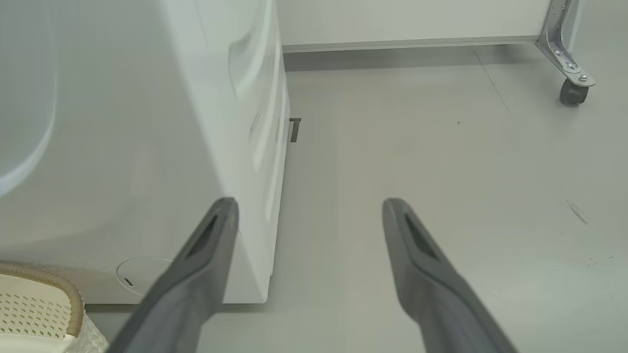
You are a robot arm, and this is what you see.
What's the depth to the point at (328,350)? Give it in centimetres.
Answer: about 41.4 centimetres
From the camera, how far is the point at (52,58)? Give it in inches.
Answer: about 8.7 inches
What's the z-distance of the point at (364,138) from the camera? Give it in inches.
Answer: about 26.9 inches
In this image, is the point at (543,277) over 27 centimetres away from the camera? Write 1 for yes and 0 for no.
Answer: 1
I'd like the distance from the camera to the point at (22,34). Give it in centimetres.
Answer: about 21.5 centimetres
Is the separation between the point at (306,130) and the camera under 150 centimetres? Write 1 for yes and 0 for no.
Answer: 1
